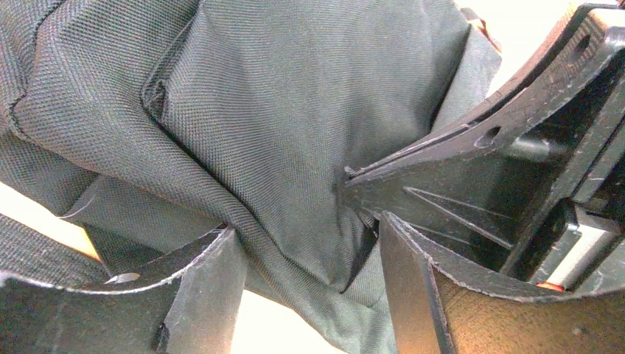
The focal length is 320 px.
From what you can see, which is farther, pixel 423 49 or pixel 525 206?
pixel 423 49

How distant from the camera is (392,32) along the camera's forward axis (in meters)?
0.193

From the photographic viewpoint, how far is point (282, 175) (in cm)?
15.2

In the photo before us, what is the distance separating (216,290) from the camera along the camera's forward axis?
0.310 feet

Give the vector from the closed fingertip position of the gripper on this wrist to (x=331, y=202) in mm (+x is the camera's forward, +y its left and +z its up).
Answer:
(22, -8, 5)

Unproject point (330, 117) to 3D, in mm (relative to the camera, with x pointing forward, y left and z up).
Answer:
(168, -6, 33)

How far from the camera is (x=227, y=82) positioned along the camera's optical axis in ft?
0.431

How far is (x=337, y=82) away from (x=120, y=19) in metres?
0.100

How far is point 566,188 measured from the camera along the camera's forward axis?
99 millimetres

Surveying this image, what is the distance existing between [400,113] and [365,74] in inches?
1.33

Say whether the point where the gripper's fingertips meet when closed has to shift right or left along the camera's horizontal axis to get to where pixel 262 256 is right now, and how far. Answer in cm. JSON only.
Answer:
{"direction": "left", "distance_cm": 2.4}

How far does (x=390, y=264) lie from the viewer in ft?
0.413

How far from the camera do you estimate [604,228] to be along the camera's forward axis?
0.302 feet

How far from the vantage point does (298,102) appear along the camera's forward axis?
6.19 inches

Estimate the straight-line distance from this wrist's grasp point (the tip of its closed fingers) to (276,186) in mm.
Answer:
23

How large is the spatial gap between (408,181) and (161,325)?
10.9 centimetres

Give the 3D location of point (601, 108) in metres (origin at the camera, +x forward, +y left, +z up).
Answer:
(0.083, -0.074, 0.019)

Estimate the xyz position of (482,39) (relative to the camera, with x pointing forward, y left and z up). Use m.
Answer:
(0.241, -0.125, 0.107)

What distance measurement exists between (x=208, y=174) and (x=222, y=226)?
0.074 ft

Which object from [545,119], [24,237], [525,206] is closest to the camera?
[545,119]

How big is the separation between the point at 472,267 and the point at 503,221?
2.06 inches

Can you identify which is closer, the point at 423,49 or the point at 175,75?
the point at 175,75

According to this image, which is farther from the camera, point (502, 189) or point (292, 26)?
point (292, 26)

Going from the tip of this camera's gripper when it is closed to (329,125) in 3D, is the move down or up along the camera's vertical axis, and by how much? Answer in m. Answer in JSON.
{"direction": "up", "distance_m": 0.046}

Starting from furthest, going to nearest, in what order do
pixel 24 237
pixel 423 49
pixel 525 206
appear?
pixel 423 49
pixel 24 237
pixel 525 206

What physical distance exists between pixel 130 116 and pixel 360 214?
11.9 centimetres

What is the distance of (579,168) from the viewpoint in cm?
9.3
